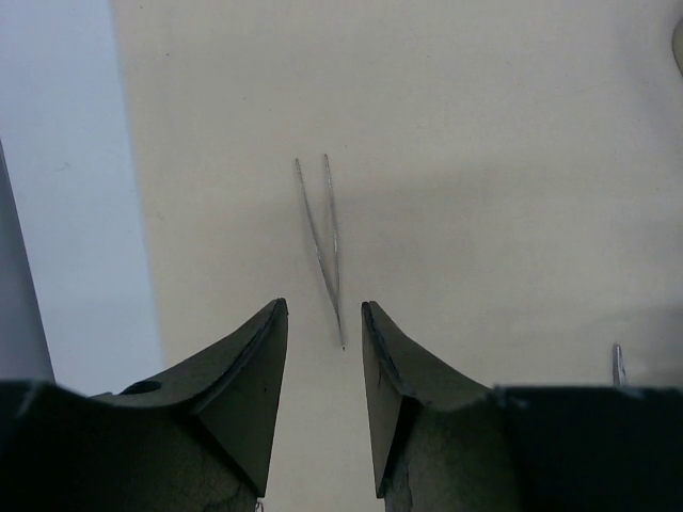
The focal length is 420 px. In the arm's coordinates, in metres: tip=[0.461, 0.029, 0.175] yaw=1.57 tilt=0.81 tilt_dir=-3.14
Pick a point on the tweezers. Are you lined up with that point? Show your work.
Tweezers: pixel (333, 287)
Where the gripper would land if it went straight down: (335, 269)
Offset right in the picture ≈ -0.001 m
Offset up in the picture ≈ -0.013 m
Picture right, in the arm's axes = (cos(yaw), sin(yaw)) = (cos(1.57), sin(1.57)) = (0.001, 1.000)
Picture up, in the arm's axes = (-sin(yaw), cos(yaw)) = (-1.000, 0.001)
Move = offset right × picture right + offset up × picture up = -0.001 × (0.001, 1.000) + (-0.013) × (-1.000, 0.001) = (0.013, -0.001) m
Goal = tip + move = (0.461, 0.029) + (0.013, -0.001) = (0.474, 0.028) m
Distance to move = √(0.013² + (-0.001)²) = 0.013 m
Lined up (within 0.02 m)? 0.013 < 0.02, so yes
